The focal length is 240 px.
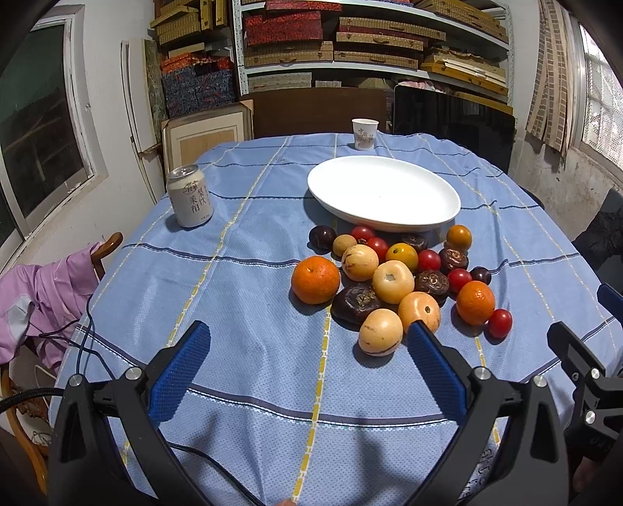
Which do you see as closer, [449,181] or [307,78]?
[449,181]

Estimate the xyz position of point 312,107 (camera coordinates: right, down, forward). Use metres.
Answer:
(0.025, -0.904, 1.248)

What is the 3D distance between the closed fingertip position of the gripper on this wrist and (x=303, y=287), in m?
0.090

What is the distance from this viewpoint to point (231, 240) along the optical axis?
12.67 inches

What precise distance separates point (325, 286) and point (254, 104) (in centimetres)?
144.0

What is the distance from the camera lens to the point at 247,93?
120.7 cm

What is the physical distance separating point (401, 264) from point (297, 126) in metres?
1.361

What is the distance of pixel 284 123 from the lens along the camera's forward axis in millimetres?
1304

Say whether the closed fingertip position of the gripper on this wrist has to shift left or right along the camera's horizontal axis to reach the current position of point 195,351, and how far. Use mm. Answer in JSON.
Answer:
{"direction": "left", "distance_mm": 49}

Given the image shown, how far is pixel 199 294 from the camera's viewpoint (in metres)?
0.251

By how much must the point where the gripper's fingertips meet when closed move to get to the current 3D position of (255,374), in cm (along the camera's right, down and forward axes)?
(-4.4, 6.3, 4.9)

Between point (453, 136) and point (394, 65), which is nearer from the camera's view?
point (394, 65)

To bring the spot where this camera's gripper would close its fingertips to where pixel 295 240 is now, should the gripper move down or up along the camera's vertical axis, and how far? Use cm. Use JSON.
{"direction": "up", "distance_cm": 5.7}

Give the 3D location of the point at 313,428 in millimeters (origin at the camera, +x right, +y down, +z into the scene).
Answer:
(4, 126, 144)

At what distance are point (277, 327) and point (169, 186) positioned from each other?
0.264 meters

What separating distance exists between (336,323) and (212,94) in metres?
1.670

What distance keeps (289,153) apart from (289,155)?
0.016m

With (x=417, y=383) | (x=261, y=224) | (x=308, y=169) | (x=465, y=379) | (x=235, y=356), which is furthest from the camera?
(x=308, y=169)

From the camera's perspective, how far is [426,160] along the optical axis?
556mm

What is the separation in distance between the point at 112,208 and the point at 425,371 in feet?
5.002

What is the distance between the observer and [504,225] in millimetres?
327

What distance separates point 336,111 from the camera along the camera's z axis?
125.9 centimetres

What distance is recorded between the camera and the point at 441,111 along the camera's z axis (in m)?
1.113

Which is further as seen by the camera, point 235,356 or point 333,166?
point 333,166

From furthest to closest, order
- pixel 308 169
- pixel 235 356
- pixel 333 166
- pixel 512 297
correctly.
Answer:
1. pixel 308 169
2. pixel 333 166
3. pixel 512 297
4. pixel 235 356

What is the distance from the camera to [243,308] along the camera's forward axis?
0.235 m

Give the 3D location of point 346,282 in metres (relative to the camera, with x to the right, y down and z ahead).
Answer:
(0.042, 0.028, 0.258)
